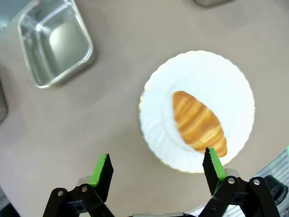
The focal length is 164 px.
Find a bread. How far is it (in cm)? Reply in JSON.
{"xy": [198, 123], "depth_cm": 25.5}
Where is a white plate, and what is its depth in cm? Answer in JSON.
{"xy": [235, 90], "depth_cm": 27.9}
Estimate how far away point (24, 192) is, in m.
0.325
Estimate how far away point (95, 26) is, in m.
0.285
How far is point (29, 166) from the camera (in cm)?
31.6
